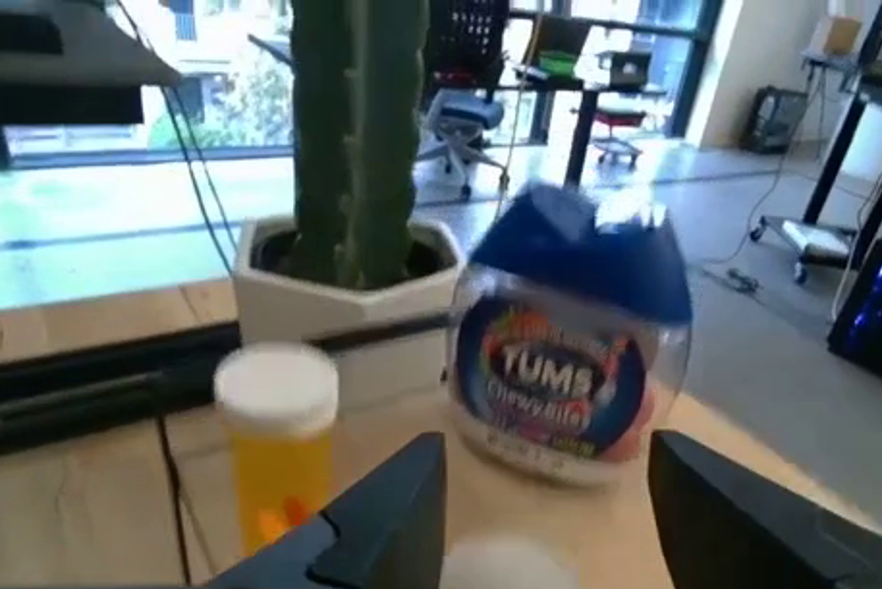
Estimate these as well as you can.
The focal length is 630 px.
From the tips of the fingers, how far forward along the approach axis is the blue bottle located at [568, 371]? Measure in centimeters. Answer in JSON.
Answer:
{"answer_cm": 7.8}
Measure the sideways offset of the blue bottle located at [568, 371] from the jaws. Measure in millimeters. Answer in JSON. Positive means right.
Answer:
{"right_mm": 10}
